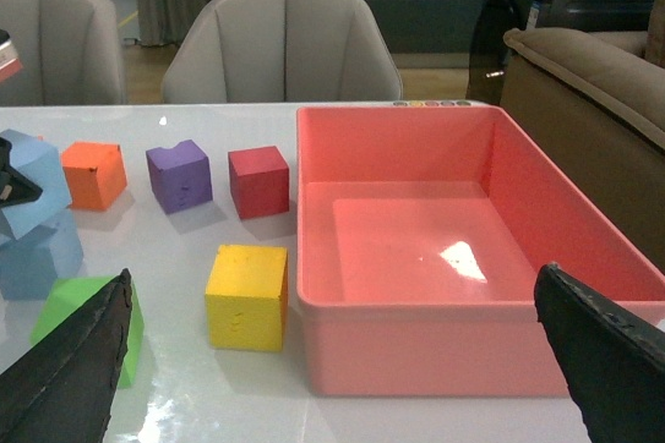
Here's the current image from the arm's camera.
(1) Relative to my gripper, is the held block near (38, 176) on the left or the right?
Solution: left
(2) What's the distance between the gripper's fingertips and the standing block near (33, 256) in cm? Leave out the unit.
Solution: 40.4
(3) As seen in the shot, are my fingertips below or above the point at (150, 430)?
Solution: above
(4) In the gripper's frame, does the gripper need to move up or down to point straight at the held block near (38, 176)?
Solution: down
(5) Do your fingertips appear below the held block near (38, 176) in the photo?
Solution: yes
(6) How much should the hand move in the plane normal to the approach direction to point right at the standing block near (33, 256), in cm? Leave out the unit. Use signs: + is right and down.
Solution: [-22.4, 21.3]
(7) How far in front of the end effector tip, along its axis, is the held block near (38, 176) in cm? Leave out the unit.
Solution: 27.9
